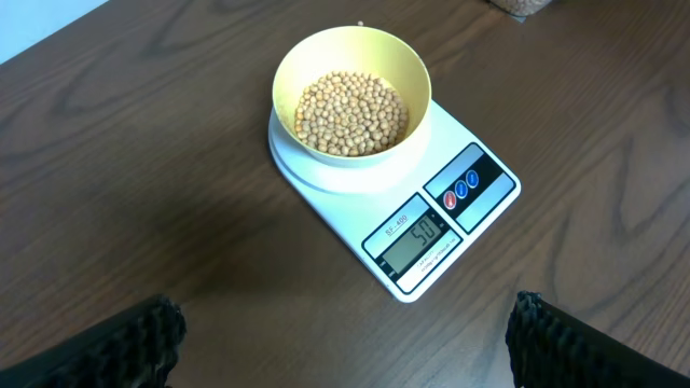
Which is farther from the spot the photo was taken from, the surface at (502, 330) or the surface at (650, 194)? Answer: the surface at (650, 194)
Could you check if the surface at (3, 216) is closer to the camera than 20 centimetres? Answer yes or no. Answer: no
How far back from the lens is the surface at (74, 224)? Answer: 31.0 centimetres
